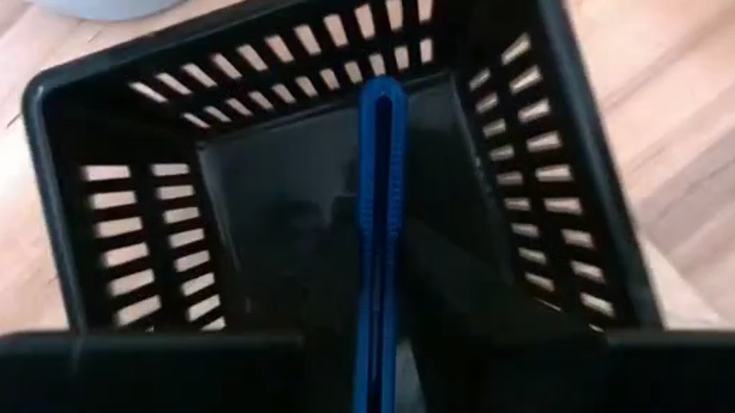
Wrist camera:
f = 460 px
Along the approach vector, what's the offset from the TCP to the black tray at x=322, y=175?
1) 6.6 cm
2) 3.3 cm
2) 3.3 cm
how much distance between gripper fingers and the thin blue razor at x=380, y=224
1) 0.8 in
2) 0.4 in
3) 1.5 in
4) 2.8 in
2) 0.4 in
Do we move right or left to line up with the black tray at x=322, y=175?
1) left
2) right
1) left
